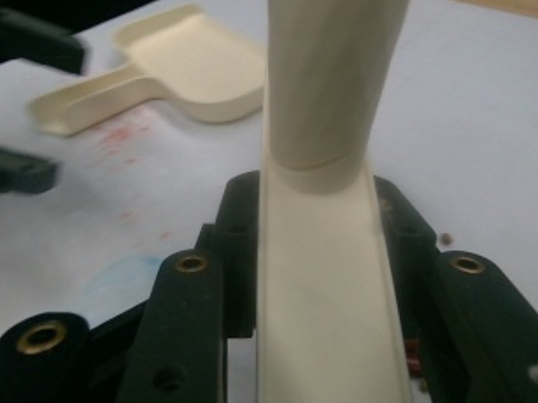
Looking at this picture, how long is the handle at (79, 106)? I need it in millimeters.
83 millimeters.
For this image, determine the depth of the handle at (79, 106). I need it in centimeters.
Around 25.6 centimeters.
